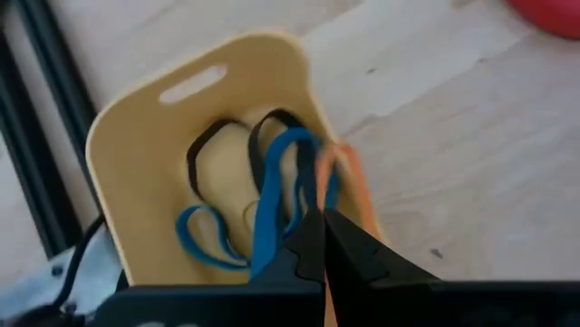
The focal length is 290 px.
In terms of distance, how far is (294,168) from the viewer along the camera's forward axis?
0.224 m

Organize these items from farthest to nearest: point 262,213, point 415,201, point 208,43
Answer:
point 208,43
point 415,201
point 262,213

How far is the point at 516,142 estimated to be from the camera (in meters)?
0.220

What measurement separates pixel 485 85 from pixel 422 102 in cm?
4.9

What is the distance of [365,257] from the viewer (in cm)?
6.8

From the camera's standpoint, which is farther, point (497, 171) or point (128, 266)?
point (497, 171)

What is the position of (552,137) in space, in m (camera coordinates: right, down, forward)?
(0.195, -0.022, 0.217)

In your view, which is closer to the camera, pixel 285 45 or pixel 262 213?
pixel 285 45

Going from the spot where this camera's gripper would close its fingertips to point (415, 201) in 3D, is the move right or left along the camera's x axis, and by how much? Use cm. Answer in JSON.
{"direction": "right", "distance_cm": 8.4}

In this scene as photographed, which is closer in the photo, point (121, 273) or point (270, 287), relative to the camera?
point (270, 287)

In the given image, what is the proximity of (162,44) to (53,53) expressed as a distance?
0.308ft

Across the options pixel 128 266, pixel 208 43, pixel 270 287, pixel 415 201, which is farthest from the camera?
pixel 208 43

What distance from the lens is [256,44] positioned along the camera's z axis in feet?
0.577

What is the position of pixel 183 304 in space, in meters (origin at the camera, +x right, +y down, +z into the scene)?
(-0.013, 0.017, 0.035)

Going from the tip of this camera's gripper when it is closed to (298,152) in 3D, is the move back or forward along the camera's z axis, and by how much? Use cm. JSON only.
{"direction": "forward", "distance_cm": 11.0}

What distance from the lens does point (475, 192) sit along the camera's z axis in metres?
0.219

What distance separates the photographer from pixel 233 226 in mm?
232

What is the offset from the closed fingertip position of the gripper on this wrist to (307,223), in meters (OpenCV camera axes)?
(-0.005, -0.002, -0.019)

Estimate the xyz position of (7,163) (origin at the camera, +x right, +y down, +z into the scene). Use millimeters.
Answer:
(-259, -3, 264)

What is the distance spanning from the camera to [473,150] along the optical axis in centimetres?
22.2

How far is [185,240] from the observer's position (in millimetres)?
210

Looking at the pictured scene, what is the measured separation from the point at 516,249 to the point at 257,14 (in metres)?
0.275

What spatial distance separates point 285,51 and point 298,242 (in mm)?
136

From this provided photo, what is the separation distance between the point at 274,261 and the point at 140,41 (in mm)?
270

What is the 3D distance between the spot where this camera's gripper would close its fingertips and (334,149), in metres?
0.079

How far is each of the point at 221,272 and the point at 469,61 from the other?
0.254m

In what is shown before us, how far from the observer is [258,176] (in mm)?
218
